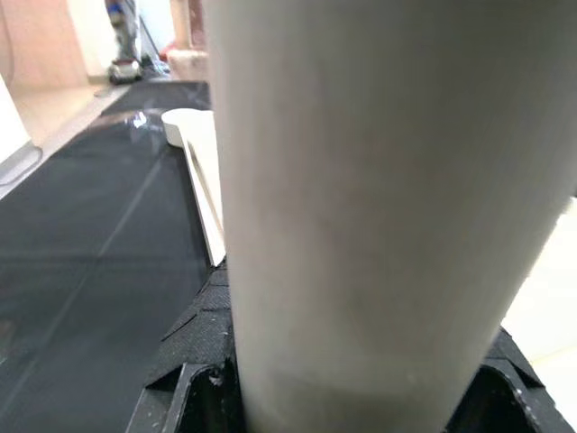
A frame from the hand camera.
Need the farther of the leg at column 380, row 207 and the spot at pixel column 515, row 362 from the camera.
[1] the leg at column 380, row 207
[2] the spot at pixel column 515, row 362
2

At what distance from the camera does the spot at pixel column 526, row 255 appear?
[1] 4.8 cm
[2] 8.6 cm
1

Let me know the depth of the spot at pixel column 425, row 271.
[1] 4.6 cm
[2] 2.7 cm
[3] 8.0 cm
1

How far does the camera sit from the spot at pixel column 472, row 172?
[1] 1.3 cm
[2] 2.3 cm
[3] 4.0 cm
3

The spot at pixel column 273, row 419 is how far from the camera?
[1] 63.0 cm
[2] 6.0 cm
[3] 28.8 cm
[4] 13.2 cm
2

So how far is the spot at pixel column 132, row 295 from the leg at column 380, row 207?
[1] 61.6 cm
[2] 29.7 cm
2

What is the distance between the camera and the spot at pixel column 196, row 277?
[1] 17.7 cm
[2] 5.8 cm
[3] 10.1 cm
[4] 31.1 cm
4

